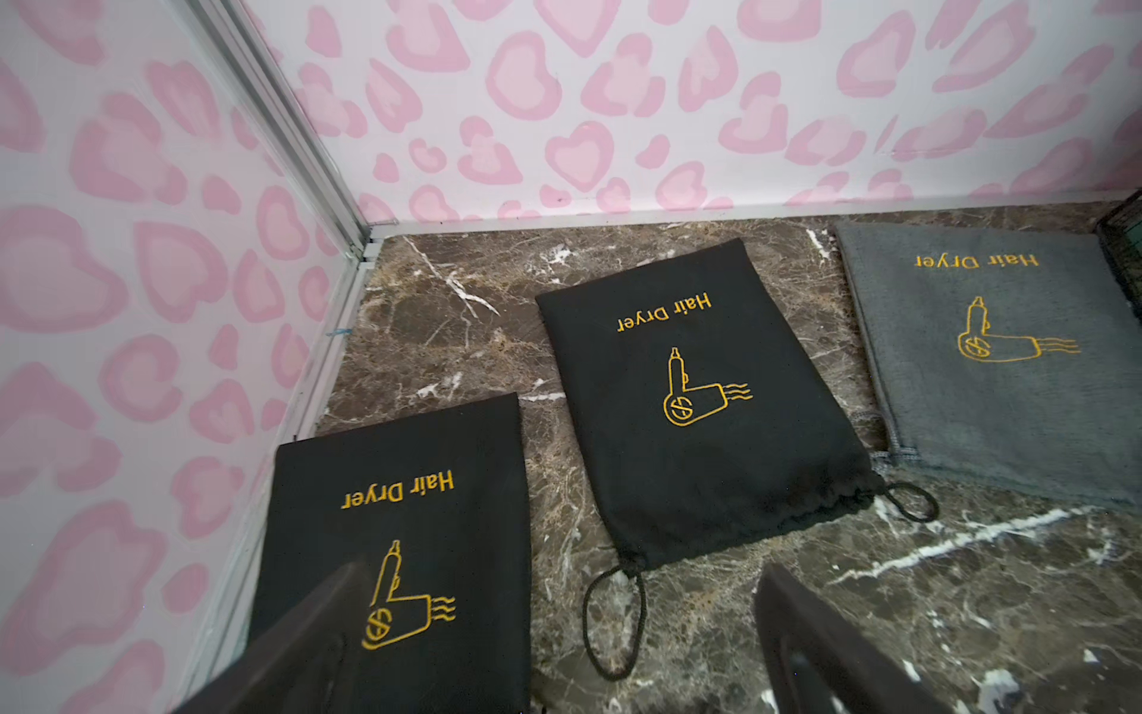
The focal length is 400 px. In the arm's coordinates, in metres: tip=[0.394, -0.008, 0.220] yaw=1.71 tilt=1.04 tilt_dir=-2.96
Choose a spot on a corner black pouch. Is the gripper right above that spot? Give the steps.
Corner black pouch: at (401, 525)
Spot straight below the gripper: (579, 612)
Gap right in the picture ~ -0.137 m
Gap up in the picture ~ 0.055 m
Picture right, in the arm's axes = (cos(yaw), sin(yaw)) = (cos(1.71), sin(1.71)) = (-0.139, 0.990)
Picture up, in the arm's axes = (-sin(yaw), cos(yaw)) = (-0.990, -0.139)
Move = gap right * picture right + gap up * picture up = -0.137 * (-0.139, 0.990) + 0.055 * (-0.990, -0.139) = (-0.035, -0.143) m
Target = tip + move = (0.394, -0.008) + (-0.035, -0.143) = (0.359, -0.151) m
Length of the move = sqrt((-0.035)**2 + (-0.143)**2) = 0.147 m
Lined up (within 0.02 m)? 0.147 >= 0.02, so no
